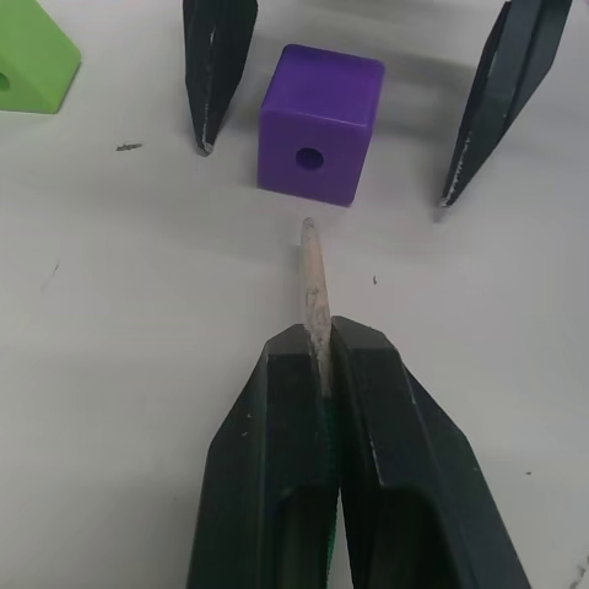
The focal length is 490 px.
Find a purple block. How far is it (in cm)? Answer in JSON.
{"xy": [322, 119], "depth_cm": 11.3}
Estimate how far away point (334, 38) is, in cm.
17.2
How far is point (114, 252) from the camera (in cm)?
12.0
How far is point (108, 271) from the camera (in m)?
0.12
